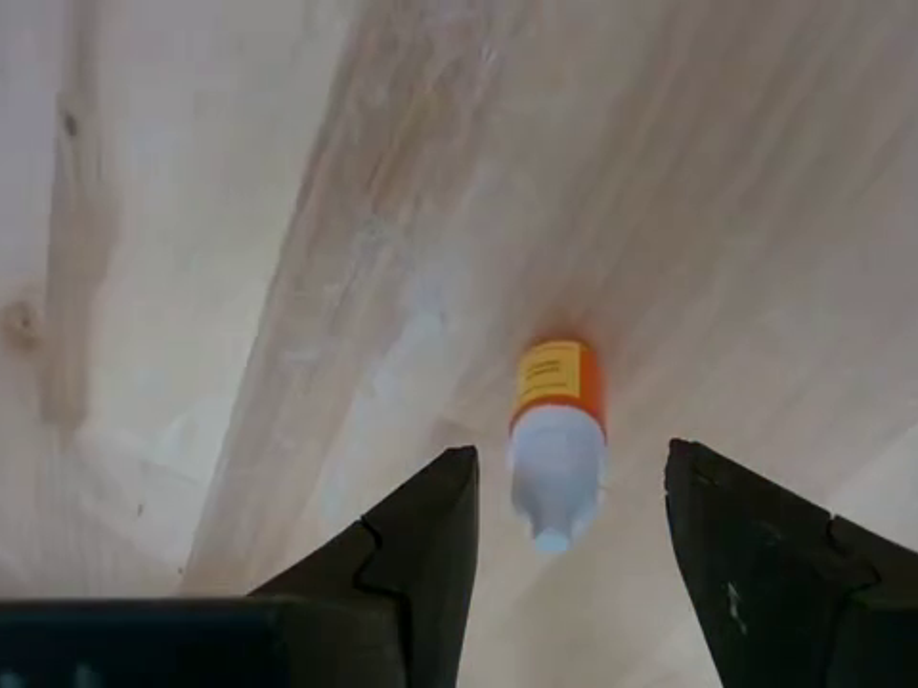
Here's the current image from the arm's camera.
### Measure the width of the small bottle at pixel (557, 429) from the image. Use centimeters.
1.8 cm

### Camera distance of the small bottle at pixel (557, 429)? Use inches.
4.5 in

